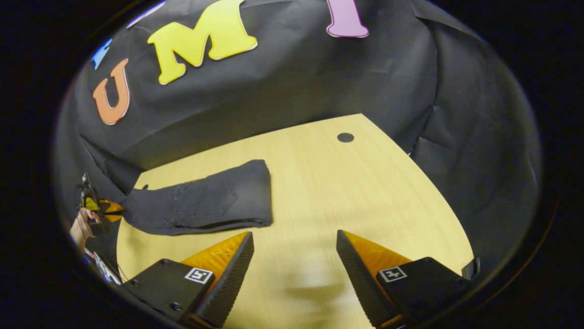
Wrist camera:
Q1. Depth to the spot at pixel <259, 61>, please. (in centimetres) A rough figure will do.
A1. Depth: 37 centimetres.

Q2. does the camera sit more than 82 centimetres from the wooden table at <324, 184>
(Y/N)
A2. N

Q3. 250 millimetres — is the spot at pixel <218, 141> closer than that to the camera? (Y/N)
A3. N

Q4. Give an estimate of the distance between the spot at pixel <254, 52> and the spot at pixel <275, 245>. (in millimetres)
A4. Best guess: 541 millimetres.

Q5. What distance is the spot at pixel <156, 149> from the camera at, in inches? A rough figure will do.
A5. I'd say 21 inches.

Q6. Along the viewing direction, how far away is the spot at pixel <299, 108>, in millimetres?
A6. Roughly 496 millimetres from the viewpoint.

